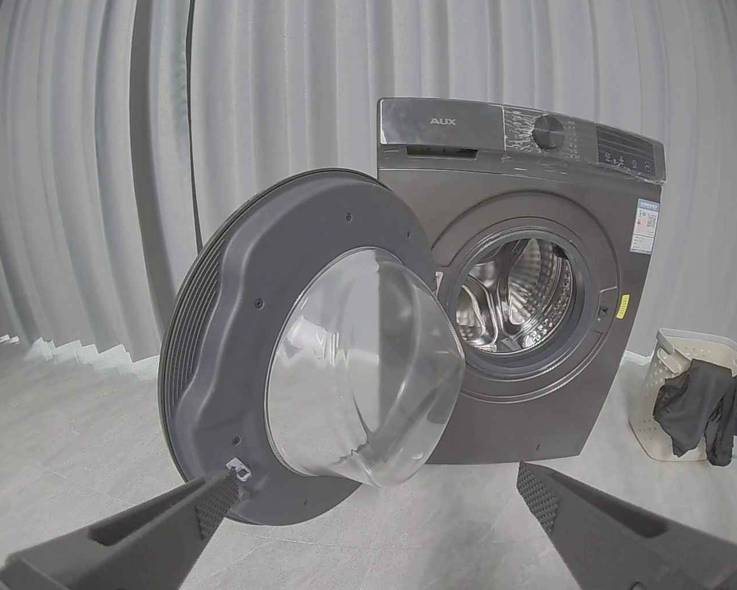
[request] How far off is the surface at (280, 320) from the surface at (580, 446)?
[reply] 877 mm
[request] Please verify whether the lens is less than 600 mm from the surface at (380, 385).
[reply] yes
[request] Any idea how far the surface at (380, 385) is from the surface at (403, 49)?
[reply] 1116 mm
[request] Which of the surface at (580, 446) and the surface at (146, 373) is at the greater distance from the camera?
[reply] the surface at (146, 373)
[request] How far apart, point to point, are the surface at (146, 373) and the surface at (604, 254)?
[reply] 1649 mm
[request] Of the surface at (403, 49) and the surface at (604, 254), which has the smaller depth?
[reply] the surface at (604, 254)
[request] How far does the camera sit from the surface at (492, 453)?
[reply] 682 mm
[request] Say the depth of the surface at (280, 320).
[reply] 251 mm
